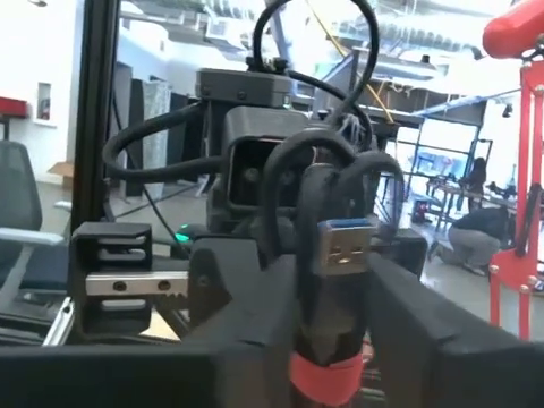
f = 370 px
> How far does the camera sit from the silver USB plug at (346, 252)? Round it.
Roughly 10 centimeters from the viewpoint.
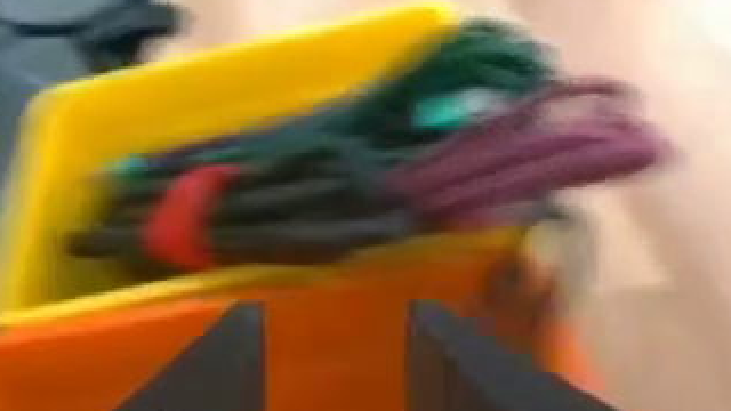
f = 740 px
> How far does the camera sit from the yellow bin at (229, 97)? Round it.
Roughly 27 centimeters from the viewpoint.
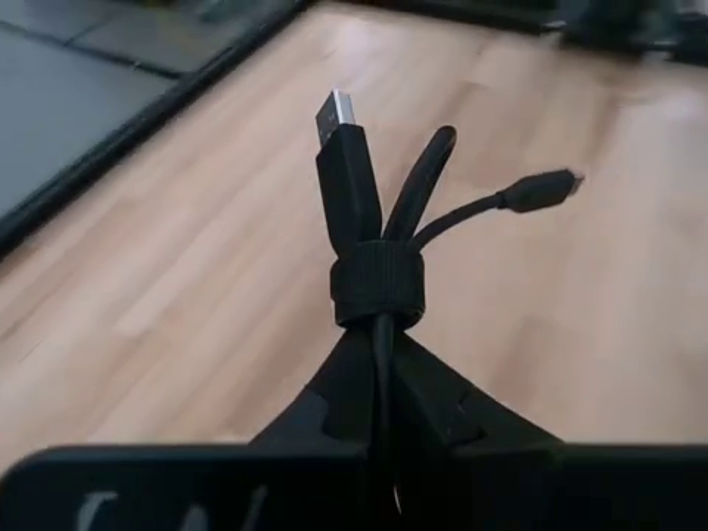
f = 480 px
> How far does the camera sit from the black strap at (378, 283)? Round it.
Roughly 11 centimeters from the viewpoint.
